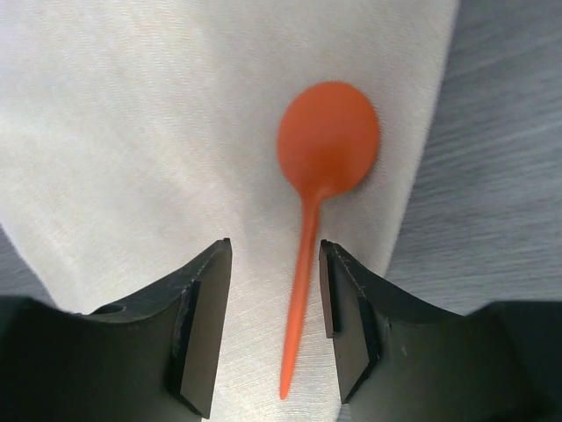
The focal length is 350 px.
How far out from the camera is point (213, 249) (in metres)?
0.13

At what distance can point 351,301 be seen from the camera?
3.62 inches

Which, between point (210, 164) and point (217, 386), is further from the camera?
point (217, 386)

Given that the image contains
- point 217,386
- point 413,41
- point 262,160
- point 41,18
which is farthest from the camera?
point 217,386

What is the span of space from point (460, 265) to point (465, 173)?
3.8cm

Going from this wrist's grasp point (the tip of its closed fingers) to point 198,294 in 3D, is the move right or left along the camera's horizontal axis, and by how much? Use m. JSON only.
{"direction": "left", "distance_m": 0.020}

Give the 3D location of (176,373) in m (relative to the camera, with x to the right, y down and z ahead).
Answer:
(-0.024, 0.037, 0.078)

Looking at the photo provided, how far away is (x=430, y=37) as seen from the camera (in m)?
0.11

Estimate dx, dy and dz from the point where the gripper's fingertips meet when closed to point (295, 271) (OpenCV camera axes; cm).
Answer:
(0.9, 1.1, 1.7)

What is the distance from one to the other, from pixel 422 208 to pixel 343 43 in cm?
6.9

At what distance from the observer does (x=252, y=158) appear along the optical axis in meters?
0.15

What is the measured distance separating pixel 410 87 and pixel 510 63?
31mm

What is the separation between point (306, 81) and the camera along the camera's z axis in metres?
0.13

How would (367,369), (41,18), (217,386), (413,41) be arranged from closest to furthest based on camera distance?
(367,369) → (413,41) → (41,18) → (217,386)

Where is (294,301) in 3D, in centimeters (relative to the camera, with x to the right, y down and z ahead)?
(0.6, 4.5, 17.0)

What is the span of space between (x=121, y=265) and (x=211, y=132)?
11.7cm

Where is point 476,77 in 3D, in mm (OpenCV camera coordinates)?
(65, -45, 115)

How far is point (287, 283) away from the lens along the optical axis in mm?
171

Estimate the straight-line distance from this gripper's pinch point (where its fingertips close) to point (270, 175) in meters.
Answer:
0.03

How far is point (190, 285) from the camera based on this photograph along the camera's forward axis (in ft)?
0.31

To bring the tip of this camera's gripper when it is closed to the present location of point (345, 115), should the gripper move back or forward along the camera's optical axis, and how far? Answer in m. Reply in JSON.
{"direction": "back", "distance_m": 0.023}

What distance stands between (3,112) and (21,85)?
32 mm

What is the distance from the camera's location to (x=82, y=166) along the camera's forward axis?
0.669ft

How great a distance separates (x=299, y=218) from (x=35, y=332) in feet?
0.40

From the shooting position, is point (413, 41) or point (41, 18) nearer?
point (413, 41)

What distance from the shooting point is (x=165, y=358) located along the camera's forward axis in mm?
71

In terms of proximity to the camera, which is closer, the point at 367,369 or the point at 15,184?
the point at 367,369
